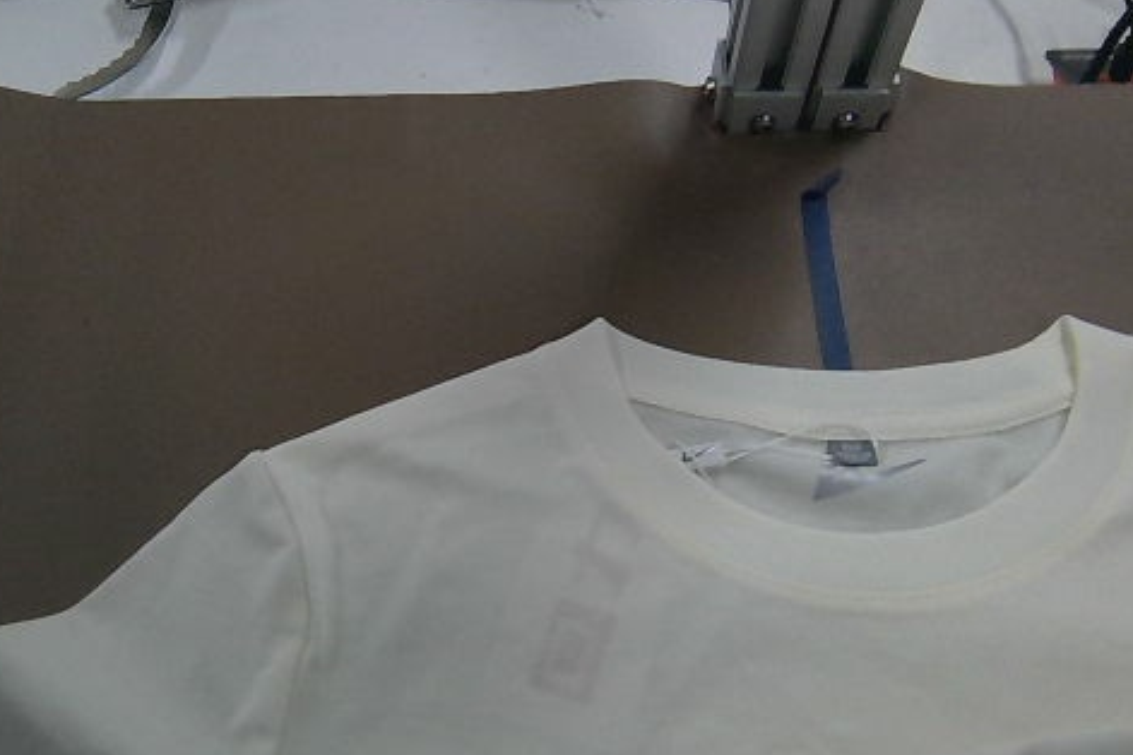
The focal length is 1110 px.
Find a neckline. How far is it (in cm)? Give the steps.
Location: (1076, 369)
Endpoints: (595, 464), (1120, 462)
Apparent span = √((1120 - 595)² + (464 - 462)²) = 525 px
Actual span ≈ 17.5 cm
Depth = focal length × actual span / apparent span = 1110 × 17.5 / 525 = 37.0 cm
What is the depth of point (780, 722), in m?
0.332
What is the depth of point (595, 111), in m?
0.464
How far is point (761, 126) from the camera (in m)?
0.439
